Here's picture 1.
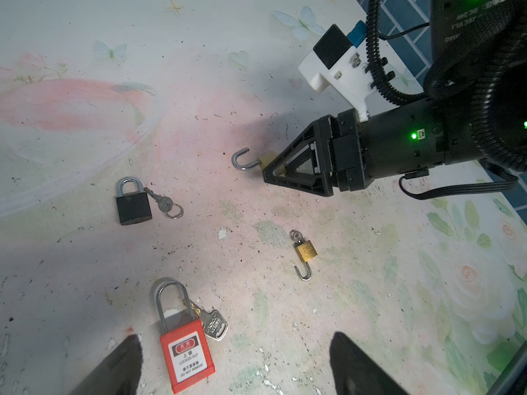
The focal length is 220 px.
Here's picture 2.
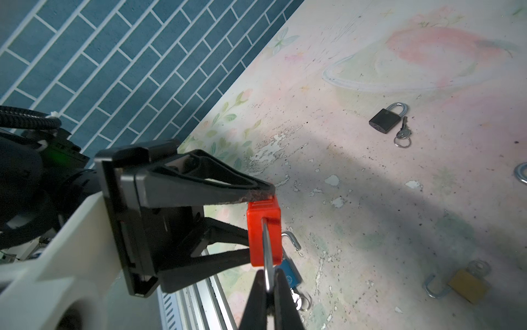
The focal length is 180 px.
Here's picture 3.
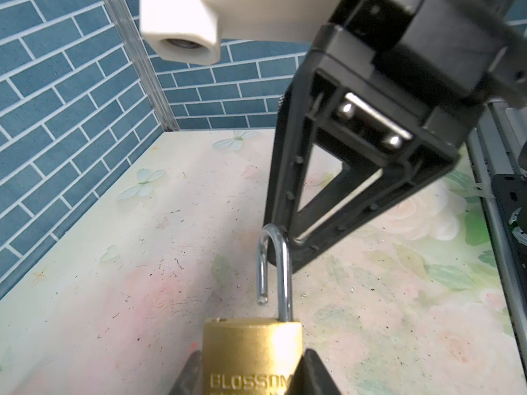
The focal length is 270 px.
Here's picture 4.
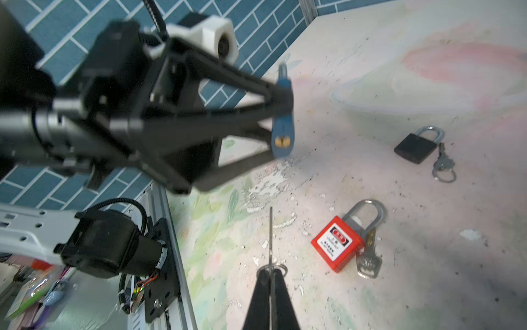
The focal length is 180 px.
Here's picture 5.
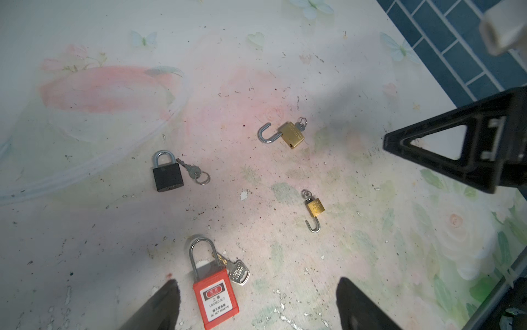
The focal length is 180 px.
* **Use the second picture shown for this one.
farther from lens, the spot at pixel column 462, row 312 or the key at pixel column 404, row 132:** the key at pixel column 404, row 132
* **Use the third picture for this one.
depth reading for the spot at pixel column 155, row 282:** 39.4cm
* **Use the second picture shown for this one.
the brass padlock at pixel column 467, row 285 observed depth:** 17.4cm
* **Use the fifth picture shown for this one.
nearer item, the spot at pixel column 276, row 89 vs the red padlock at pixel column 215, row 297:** the red padlock at pixel column 215, row 297
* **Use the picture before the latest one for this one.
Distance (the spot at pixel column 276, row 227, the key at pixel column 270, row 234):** 1.3cm
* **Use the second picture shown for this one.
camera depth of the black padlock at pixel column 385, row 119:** 28.3cm
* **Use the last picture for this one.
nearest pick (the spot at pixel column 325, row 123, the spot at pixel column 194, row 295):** the spot at pixel column 194, row 295
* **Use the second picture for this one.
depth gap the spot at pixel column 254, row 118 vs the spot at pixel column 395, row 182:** 22.4cm
